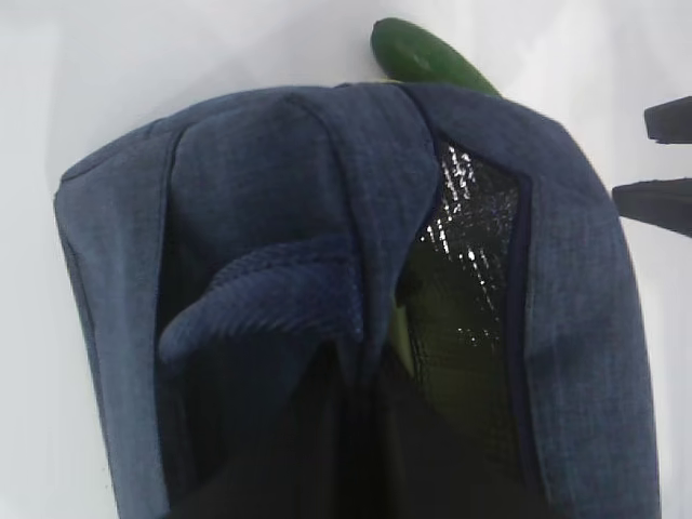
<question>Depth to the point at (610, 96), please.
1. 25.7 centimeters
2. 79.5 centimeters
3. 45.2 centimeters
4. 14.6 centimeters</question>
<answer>3</answer>
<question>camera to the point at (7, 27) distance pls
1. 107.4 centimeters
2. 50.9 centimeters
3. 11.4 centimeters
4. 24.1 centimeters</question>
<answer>4</answer>
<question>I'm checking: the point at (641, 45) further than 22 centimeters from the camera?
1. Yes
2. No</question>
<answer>1</answer>
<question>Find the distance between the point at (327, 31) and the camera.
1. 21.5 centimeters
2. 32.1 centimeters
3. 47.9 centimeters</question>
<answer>2</answer>
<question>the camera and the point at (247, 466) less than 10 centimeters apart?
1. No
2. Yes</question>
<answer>2</answer>
